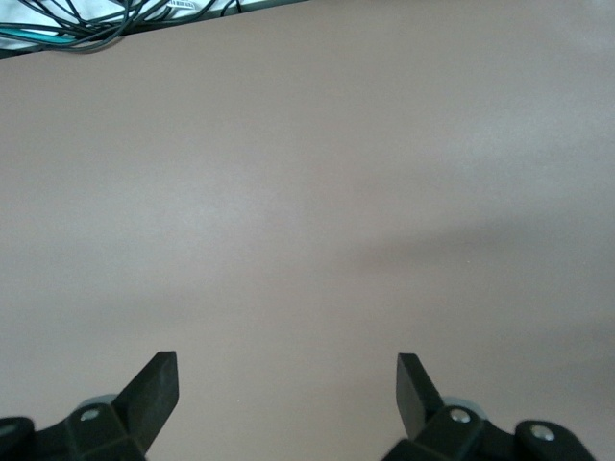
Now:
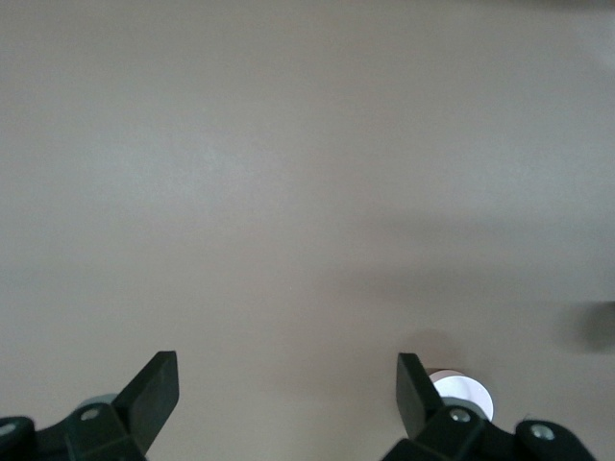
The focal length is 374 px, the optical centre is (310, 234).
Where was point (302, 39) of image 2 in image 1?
[186, 98]
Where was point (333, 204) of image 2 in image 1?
[269, 291]
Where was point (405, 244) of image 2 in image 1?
[368, 324]
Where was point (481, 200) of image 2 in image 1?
[456, 252]
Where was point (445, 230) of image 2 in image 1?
[417, 299]
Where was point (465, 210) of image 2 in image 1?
[438, 269]
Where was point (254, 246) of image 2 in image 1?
[184, 358]
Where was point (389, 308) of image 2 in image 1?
[366, 406]
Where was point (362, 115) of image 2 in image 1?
[281, 175]
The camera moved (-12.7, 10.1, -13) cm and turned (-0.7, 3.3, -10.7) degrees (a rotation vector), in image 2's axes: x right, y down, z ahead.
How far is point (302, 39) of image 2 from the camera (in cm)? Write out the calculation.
Match in image 1: (186, 98)
Lens distortion: small
Corrected for the turn = (186, 98) rotated by (0.7, -3.3, 10.7) degrees = (190, 67)
Disparity in x = 190 − 302 = -112 px
Pixels from centre = 190 − 310 = -120 px
Depth = (focal length × move right − pixels from centre × move ahead) ÷ disparity = (374 × (-12.7) − (-120) × (-13)) ÷ (-112) = (-4749.8 − 1560) ÷ (-112) = -6309.8 ÷ (-112) = 56.3 cm
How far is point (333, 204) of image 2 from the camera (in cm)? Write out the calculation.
Match in image 1: (269, 291)
Lens distortion: small
Corrected for the turn = (269, 291) rotated by (0.7, -3.3, 10.7) degrees = (238, 276)
Disparity in x = 238 − 333 = -95 px
Pixels from centre = 238 − 310 = -72 px
Depth = (focal length × move right − pixels from centre × move ahead) ÷ disparity = (374 × (-12.7) − (-72) × (-13)) ÷ (-95) = (-4749.8 − 936) ÷ (-95) = -5685.8 ÷ (-95) = 59.9 cm
